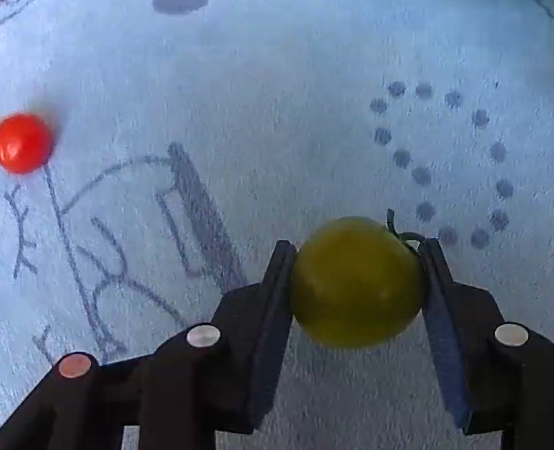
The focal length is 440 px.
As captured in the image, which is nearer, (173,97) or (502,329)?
(502,329)

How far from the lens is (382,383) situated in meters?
0.144

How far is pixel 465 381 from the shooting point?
0.227ft

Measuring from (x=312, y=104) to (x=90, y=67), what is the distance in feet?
0.366

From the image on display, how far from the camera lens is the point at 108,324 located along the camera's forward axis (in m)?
0.156

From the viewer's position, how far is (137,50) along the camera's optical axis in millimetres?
194

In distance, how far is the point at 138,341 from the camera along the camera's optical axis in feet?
0.506

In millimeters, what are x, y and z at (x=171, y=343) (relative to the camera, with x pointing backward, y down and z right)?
(-82, 23, -21)

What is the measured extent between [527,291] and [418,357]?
4.9 centimetres

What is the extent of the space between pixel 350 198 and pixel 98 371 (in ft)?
0.377

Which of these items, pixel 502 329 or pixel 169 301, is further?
pixel 169 301

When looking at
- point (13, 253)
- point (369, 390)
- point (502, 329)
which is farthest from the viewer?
point (13, 253)

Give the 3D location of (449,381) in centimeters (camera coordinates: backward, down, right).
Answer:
(-7.9, 3.2, 3.2)

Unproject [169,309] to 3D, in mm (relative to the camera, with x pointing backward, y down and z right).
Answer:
(-157, 32, -40)

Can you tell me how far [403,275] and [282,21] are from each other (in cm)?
14.3

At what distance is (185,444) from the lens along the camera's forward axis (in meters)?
0.059

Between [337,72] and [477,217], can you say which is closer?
[477,217]

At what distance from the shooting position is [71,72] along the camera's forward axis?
19.3 cm

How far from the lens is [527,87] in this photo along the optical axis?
0.168 meters

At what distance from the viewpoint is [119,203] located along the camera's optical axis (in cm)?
17.1

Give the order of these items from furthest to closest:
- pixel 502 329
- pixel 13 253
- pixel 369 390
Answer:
pixel 13 253, pixel 369 390, pixel 502 329

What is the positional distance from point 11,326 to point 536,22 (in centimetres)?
28.6

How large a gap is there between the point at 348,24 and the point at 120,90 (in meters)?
0.112
